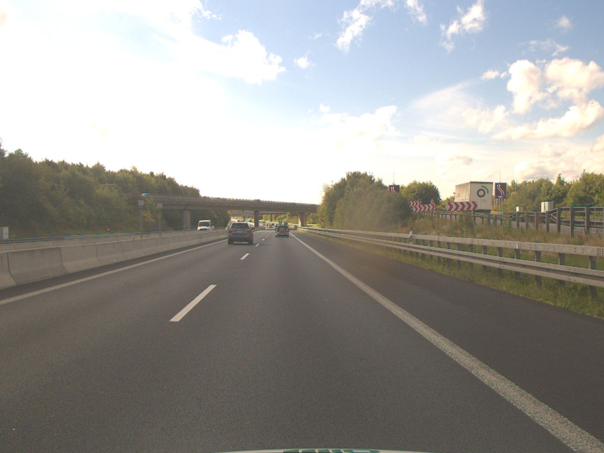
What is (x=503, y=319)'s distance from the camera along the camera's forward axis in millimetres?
10234

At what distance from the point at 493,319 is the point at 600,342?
215 centimetres

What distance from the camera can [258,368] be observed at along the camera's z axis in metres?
6.63

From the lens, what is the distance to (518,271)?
16.6 meters

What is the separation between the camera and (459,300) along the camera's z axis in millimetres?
12888

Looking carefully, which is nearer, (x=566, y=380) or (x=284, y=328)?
(x=566, y=380)

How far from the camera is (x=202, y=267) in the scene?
21.6m

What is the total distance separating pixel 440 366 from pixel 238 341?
8.86ft

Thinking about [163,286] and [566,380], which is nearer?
[566,380]

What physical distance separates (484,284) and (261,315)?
8.13 meters

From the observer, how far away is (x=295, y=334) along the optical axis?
28.7 feet

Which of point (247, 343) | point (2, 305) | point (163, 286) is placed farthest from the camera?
point (163, 286)

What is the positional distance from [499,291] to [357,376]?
366 inches

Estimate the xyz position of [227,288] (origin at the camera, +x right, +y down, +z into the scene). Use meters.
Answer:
(-1.82, 1.44, 14.93)

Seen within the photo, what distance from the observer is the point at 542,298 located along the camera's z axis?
43.8 feet

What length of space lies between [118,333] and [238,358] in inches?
97.2

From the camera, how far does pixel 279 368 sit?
659 centimetres

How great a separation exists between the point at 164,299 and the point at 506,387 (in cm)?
822

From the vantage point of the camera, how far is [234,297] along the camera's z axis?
1285cm

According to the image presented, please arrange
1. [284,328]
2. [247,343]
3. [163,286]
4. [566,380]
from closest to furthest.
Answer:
1. [566,380]
2. [247,343]
3. [284,328]
4. [163,286]

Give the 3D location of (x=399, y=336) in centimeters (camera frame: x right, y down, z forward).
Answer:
(138, 148, 864)

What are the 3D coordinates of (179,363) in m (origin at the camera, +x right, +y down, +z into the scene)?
(-1.35, 1.43, 6.68)

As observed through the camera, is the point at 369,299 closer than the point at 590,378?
No
